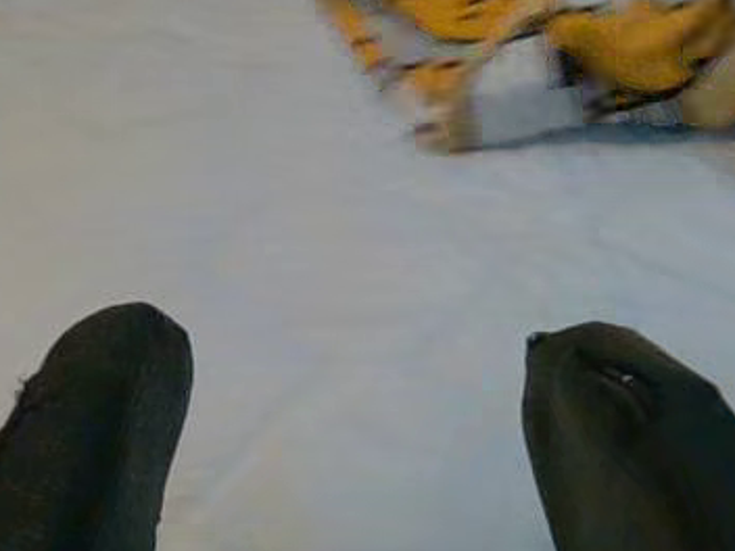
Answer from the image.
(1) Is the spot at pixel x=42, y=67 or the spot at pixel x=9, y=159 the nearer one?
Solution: spot at pixel x=9, y=159
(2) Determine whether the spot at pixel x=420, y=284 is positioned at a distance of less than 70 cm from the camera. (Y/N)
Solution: Y
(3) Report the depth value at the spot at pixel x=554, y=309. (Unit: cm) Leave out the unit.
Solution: 36.9
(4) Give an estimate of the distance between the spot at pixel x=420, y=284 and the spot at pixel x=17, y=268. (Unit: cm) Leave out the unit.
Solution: 19.9
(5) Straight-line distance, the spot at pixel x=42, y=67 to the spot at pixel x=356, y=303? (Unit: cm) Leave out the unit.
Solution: 34.4
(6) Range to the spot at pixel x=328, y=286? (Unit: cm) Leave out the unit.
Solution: 38.6
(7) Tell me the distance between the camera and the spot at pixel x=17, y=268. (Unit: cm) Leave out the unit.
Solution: 41.1
